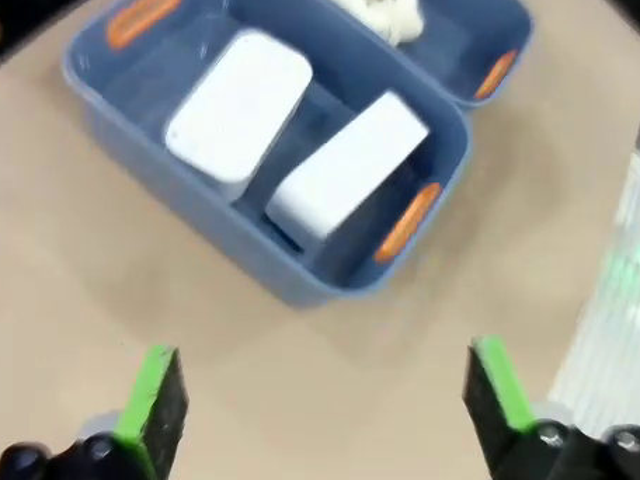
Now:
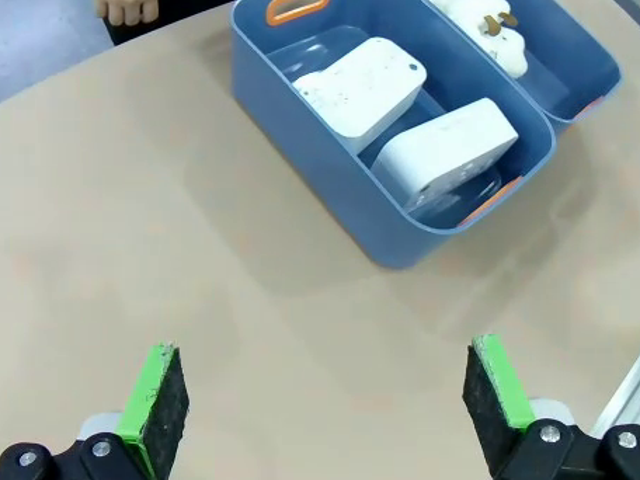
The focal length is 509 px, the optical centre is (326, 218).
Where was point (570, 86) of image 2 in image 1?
[471, 33]
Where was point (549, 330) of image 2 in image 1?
[484, 325]
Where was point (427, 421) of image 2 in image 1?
[378, 456]
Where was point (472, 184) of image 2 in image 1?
[385, 187]
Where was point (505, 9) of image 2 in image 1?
out of view
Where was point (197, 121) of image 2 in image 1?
[59, 182]
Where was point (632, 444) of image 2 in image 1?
on the gripper
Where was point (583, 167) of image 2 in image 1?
[496, 127]
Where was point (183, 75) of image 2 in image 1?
[31, 125]
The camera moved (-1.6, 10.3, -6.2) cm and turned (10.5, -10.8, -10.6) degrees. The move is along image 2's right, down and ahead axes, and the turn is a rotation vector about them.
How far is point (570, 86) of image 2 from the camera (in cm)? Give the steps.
Same point in image 1: (471, 33)
Lens distortion: too large to triangulate
Estimated depth ≈ 59.7 cm
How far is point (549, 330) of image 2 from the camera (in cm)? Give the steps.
Same point in image 1: (484, 325)
Lens distortion: too large to triangulate
Estimated depth ≈ 45.3 cm
